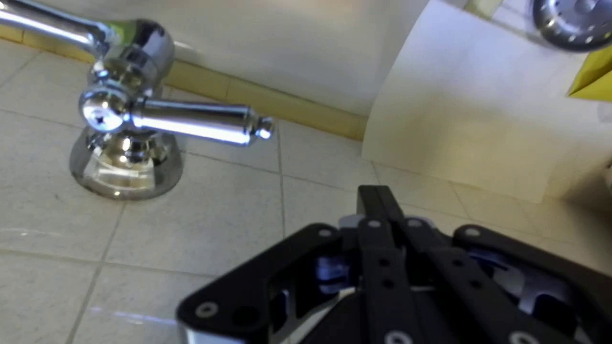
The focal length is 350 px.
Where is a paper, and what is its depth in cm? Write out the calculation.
Location: (475, 117)
Edges: (456, 181), (517, 36)
Span in pixels = √((517 - 456)² + (181 - 36)²) = 157 px
Real span ≈ 16.8 cm
Depth = focal length · real span / span in pixels = 350 · 16.8 / 157 = 37.5 cm
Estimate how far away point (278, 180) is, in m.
0.302
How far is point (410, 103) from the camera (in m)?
0.380
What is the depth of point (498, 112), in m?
0.398
